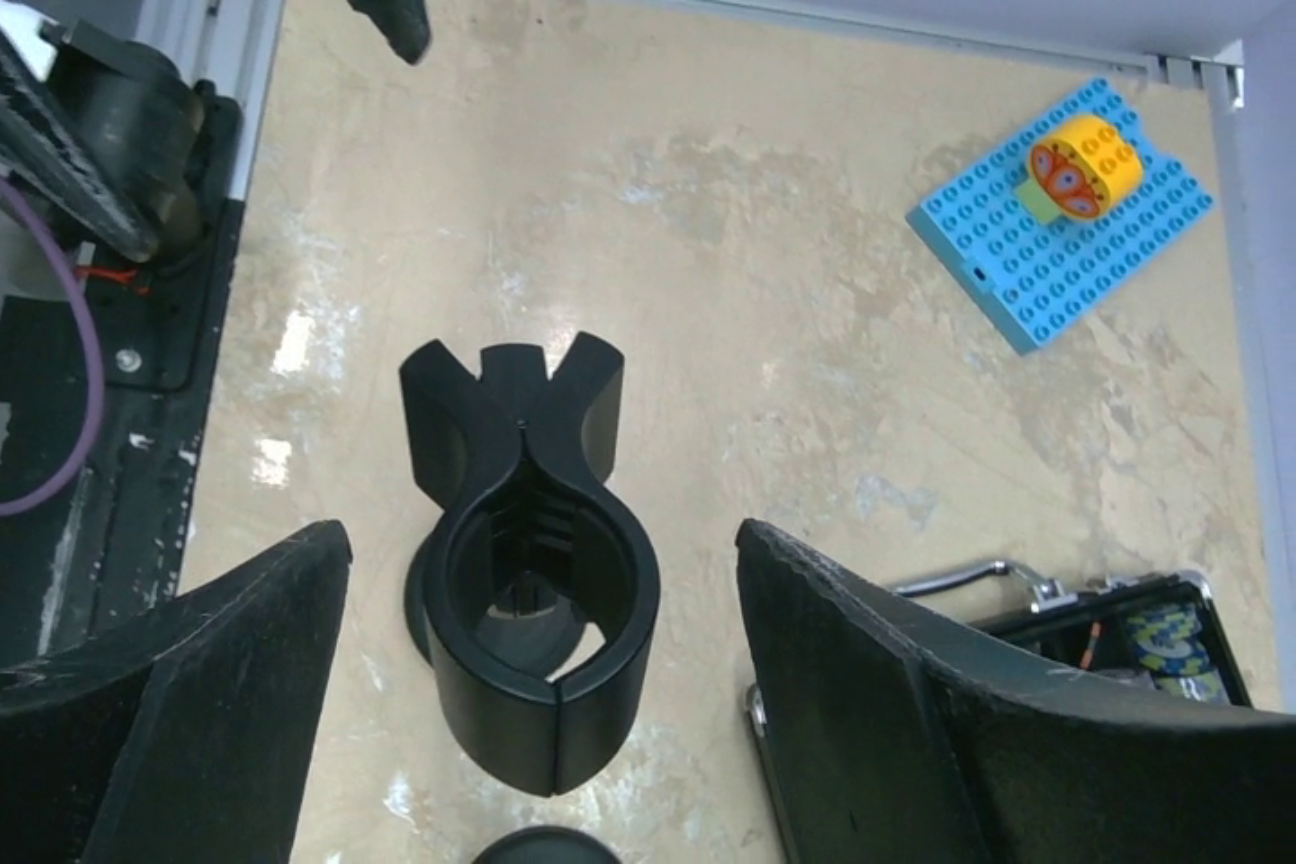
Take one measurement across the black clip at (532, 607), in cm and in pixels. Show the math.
True size ~ 10.1 cm
Edges: (525, 346), (538, 794)
Apparent size = sqrt((538 - 525)**2 + (794 - 346)**2) = 448 px
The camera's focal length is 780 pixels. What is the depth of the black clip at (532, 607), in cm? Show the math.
Depth = focal length * true size / apparent size = 780 * 10.1 / 448 = 17.6 cm
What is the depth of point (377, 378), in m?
0.489
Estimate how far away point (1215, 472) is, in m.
0.535
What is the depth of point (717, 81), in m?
0.561
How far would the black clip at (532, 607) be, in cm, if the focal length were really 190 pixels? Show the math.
Depth = focal length * true size / apparent size = 190 * 10.1 / 448 = 4.3 cm
